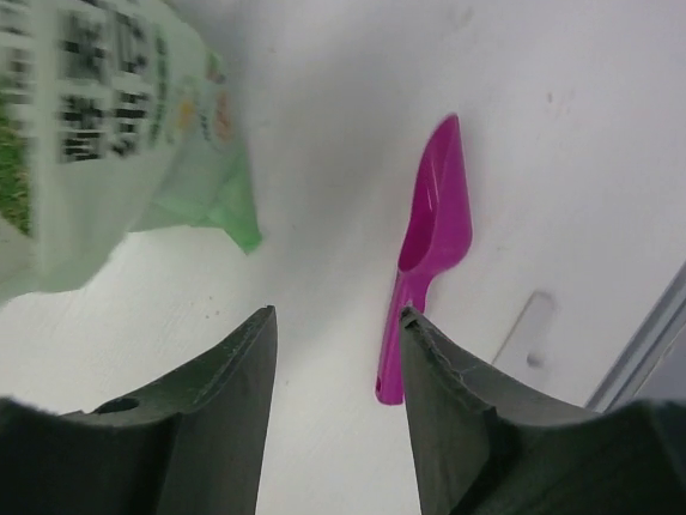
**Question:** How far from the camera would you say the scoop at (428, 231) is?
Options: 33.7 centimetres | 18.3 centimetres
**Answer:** 33.7 centimetres

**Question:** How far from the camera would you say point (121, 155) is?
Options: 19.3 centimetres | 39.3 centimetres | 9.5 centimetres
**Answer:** 19.3 centimetres

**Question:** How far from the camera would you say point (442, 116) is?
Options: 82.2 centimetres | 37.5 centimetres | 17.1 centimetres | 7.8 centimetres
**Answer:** 37.5 centimetres

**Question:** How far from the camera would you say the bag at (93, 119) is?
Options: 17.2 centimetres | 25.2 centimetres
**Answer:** 17.2 centimetres

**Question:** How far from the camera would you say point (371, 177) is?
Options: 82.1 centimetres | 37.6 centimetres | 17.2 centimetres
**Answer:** 37.6 centimetres

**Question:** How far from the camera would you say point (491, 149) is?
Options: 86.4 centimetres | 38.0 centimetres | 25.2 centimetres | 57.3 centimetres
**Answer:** 38.0 centimetres

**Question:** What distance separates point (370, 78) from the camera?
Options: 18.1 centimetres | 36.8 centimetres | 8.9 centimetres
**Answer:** 36.8 centimetres

